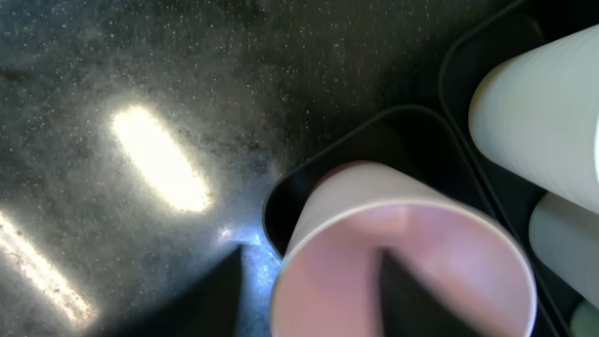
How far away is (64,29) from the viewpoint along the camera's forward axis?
0.497 feet

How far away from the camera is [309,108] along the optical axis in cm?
16.8

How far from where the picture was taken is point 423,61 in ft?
0.552

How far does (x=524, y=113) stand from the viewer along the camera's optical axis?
4.75 inches

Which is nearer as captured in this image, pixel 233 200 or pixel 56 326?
pixel 56 326

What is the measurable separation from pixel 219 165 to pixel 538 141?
5.50 inches

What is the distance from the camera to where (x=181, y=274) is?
174 millimetres

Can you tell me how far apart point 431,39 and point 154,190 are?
167mm

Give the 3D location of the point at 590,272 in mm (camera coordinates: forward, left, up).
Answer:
(147, -134, -48)

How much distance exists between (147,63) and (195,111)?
34 mm

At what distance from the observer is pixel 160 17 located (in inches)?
6.08

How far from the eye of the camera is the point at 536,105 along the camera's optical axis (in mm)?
114

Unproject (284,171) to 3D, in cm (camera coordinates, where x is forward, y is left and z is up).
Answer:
(17.1, 0.8, -0.2)

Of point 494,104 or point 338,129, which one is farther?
point 338,129

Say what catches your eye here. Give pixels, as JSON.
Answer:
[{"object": "lilac cup", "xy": [401, 246]}]

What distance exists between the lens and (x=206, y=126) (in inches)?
6.47

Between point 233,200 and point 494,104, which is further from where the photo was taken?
point 233,200

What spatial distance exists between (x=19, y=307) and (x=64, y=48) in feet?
0.461
